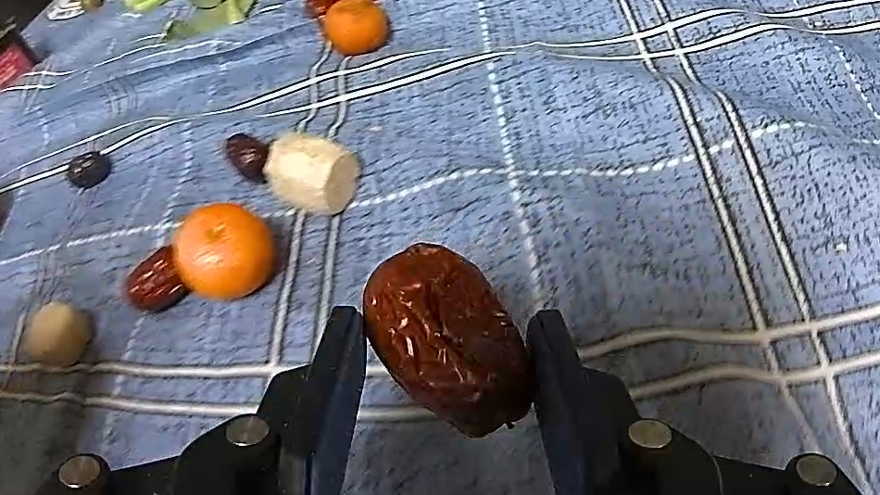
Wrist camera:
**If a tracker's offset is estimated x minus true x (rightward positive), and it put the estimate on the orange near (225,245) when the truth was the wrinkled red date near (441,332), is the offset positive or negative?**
negative

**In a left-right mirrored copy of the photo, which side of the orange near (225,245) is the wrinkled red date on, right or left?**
left

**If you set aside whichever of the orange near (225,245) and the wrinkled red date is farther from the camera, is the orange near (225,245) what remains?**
no

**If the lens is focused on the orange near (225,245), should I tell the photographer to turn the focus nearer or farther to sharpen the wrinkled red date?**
nearer

